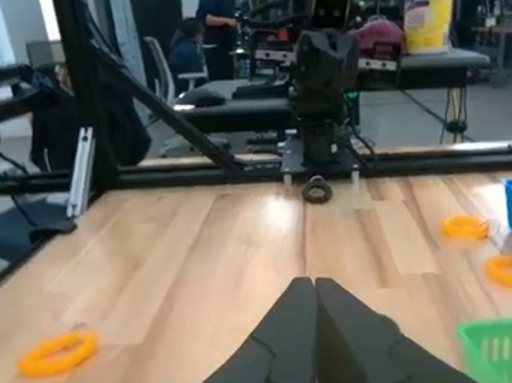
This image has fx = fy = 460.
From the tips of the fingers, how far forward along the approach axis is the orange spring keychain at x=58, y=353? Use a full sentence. Along the tool axis, the orange spring keychain at x=58, y=353 sits beyond the tool tip by 22.2 centimeters.
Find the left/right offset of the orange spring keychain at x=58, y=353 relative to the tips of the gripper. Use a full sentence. Compared with the fingertips, the orange spring keychain at x=58, y=353 sits off to the side by 18.8 centimeters left.
